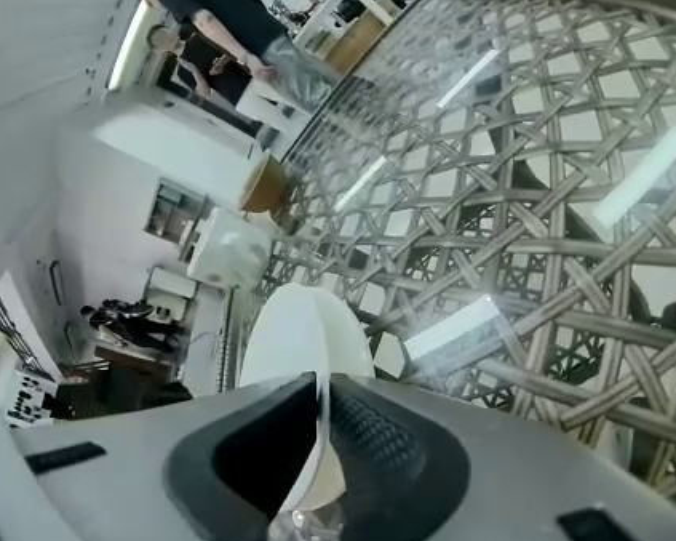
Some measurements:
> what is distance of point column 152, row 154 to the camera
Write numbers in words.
eighty-nine inches
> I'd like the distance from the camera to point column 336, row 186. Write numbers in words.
ten inches
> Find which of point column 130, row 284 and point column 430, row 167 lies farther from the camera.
point column 130, row 284
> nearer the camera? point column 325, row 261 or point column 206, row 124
point column 325, row 261
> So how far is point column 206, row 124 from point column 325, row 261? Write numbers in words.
one hundred eighty-nine inches
